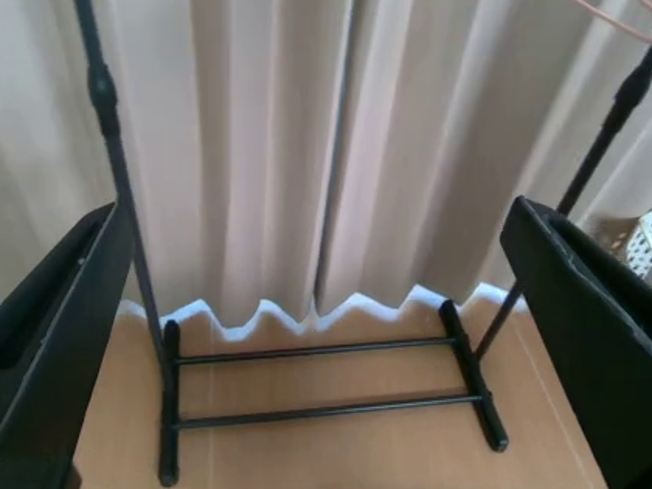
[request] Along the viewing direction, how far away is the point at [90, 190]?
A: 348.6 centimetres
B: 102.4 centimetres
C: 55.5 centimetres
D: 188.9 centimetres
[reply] B
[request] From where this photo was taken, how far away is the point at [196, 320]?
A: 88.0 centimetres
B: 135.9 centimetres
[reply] B
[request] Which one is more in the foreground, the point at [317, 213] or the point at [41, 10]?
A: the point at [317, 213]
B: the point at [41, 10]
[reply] B
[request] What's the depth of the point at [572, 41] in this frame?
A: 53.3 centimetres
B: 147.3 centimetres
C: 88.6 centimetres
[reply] C
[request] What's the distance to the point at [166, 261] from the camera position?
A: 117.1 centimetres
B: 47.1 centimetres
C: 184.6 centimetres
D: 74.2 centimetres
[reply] A
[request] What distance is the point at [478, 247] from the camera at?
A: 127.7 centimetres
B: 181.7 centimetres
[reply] A
